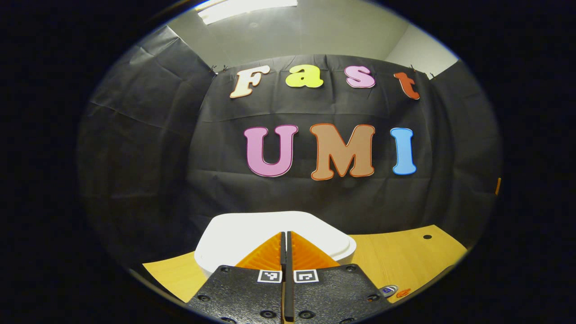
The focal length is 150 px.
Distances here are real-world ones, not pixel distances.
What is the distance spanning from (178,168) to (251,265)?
0.93 m

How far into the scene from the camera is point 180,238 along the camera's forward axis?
64.0 centimetres

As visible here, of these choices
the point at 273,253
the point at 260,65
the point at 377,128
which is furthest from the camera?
the point at 260,65

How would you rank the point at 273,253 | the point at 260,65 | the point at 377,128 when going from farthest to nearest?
the point at 260,65 > the point at 377,128 > the point at 273,253

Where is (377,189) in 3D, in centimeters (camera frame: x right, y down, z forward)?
(45.3, 14.9, 61.1)

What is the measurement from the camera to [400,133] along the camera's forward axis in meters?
0.56

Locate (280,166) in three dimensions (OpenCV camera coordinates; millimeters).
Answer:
(-40, 17, 711)

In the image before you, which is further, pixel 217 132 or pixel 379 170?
pixel 217 132

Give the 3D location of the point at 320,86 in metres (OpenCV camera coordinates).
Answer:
(0.181, -0.494, 0.679)

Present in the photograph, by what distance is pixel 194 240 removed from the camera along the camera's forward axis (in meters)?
0.75

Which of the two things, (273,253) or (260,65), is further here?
(260,65)

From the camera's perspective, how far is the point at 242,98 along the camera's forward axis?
2.523 ft

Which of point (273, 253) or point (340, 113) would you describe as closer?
point (273, 253)

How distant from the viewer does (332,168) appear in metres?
0.66

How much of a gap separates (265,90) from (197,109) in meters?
0.51

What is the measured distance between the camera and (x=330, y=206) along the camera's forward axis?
66.6 centimetres

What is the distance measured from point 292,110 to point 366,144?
0.42 m

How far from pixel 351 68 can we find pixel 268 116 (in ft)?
2.10

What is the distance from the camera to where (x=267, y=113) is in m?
0.73

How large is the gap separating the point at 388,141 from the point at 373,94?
1.016 feet

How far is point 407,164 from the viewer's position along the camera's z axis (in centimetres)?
55.3

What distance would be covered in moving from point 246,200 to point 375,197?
69.6 centimetres

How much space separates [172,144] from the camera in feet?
2.08
